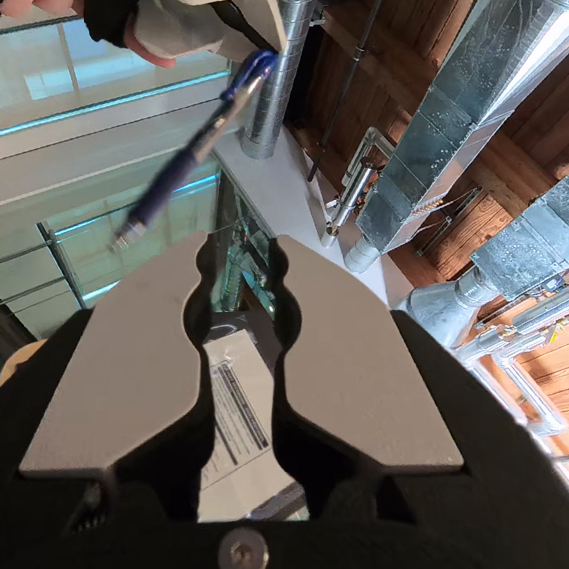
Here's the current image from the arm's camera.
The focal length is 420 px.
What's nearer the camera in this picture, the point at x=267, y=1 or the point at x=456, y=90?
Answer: the point at x=267, y=1
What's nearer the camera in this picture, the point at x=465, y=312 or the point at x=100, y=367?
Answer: the point at x=100, y=367
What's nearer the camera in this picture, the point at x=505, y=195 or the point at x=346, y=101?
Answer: the point at x=505, y=195
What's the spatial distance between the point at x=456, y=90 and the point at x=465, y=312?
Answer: 1.32 m
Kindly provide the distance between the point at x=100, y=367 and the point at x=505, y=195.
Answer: 2.74 m
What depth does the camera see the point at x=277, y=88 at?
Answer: 3.11 m
